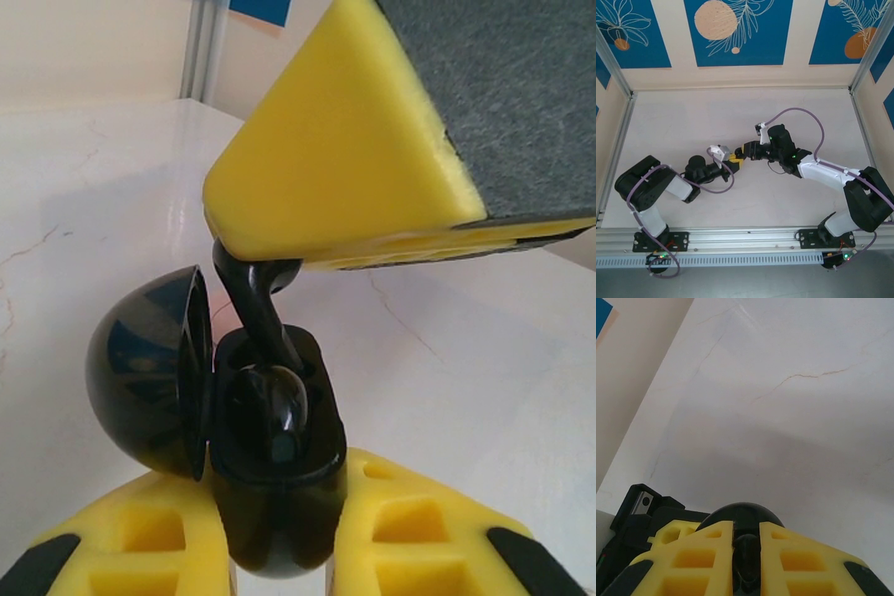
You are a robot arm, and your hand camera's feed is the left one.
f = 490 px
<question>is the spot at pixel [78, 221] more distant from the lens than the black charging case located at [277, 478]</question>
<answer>yes</answer>
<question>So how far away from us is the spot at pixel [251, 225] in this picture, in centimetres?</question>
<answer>about 7 centimetres</answer>
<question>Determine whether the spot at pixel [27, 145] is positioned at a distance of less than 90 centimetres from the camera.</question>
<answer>yes</answer>
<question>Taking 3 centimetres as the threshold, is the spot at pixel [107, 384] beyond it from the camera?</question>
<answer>yes</answer>
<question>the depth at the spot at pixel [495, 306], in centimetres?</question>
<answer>about 42 centimetres</answer>
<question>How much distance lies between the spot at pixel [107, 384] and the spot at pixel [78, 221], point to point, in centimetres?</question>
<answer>about 33 centimetres</answer>
